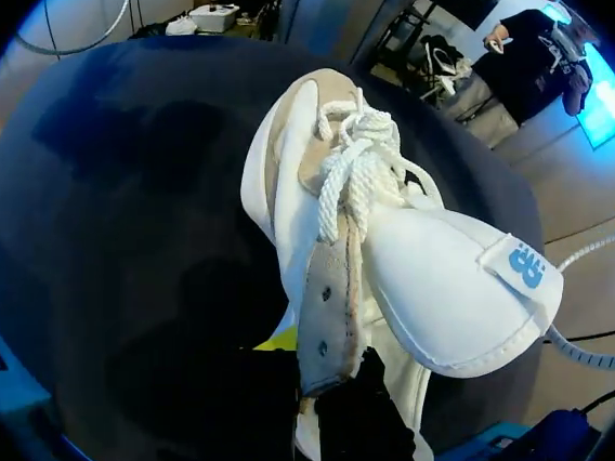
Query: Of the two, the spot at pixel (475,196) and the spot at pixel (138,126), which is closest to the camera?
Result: the spot at pixel (138,126)
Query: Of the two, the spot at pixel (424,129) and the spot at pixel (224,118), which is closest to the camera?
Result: the spot at pixel (224,118)
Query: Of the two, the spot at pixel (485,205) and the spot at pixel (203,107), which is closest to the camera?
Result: the spot at pixel (203,107)
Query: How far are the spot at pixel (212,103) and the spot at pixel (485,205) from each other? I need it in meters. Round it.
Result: around 0.48 m
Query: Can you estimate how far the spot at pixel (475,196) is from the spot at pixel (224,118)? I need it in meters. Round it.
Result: around 0.42 m
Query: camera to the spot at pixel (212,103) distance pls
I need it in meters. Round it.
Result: around 0.25 m
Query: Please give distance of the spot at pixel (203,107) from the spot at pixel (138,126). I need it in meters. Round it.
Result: around 0.09 m
